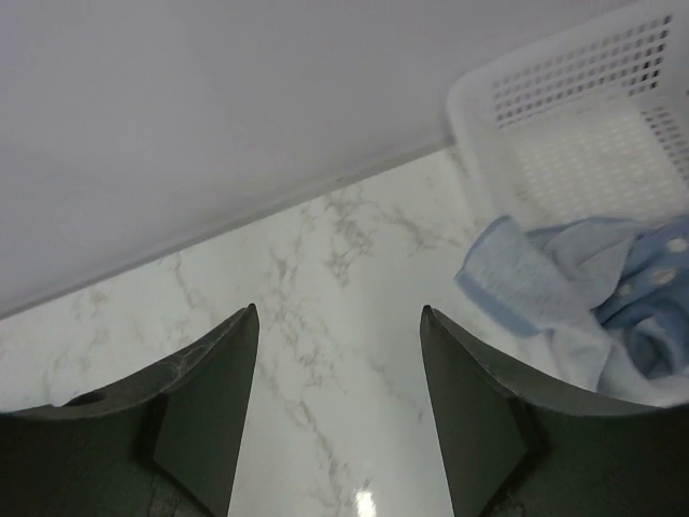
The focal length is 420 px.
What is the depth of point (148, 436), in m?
0.067
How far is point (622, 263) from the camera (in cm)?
37.1
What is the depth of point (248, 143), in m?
0.486
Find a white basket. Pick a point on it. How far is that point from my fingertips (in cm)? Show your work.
Where the fingertips would meet: at (337, 318), depth ≈ 14.9 cm
White basket: at (571, 126), depth ≈ 47.2 cm
Forward = object depth - fingertip depth = 47.2 - 14.9 = 32.3 cm
Right of the fingertips ≈ 26.0 cm
Down from the fingertips ≈ -17.1 cm
Straight-line distance = √(forward² + right² + down²) = √(32.3² + 26.0² + (-17.1)²) = 44.9 cm
